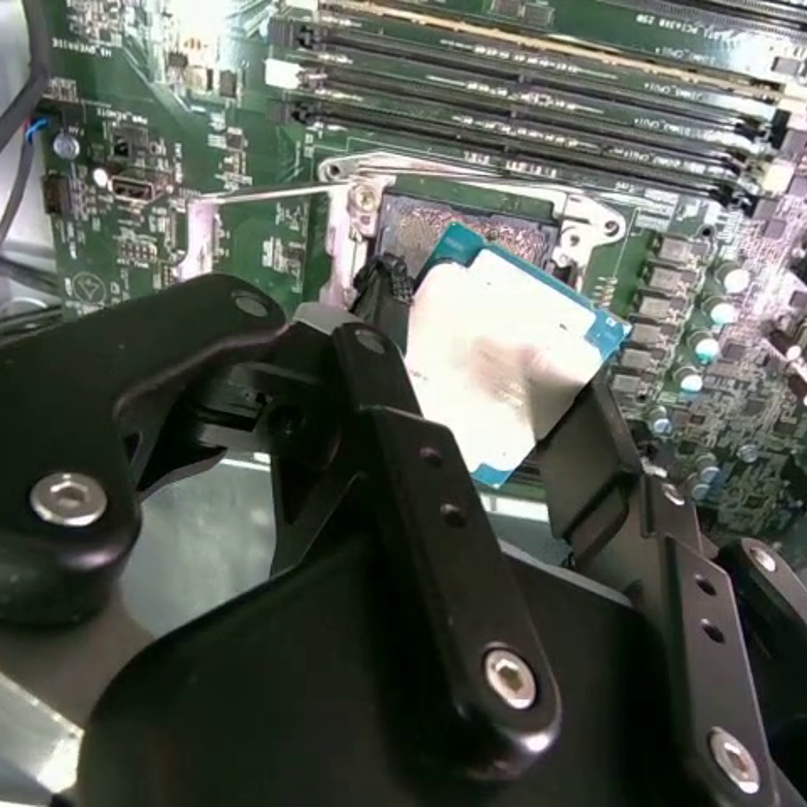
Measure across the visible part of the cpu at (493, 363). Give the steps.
Physical span ≈ 4.4 cm
Edge pixels: (409, 309), (566, 410)
Apparent span = √((566 − 409)² + (410 − 309)²) = 187 px
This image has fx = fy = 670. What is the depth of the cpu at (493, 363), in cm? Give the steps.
Depth = focal length × physical span ÷ apparent span = 670 × 4.4 ÷ 187 = 15.8 cm
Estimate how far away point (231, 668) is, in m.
0.060
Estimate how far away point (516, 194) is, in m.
0.219
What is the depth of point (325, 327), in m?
0.123
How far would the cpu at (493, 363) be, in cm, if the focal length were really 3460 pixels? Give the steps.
Depth = focal length × physical span ÷ apparent span = 3460 × 4.4 ÷ 187 = 81.4 cm
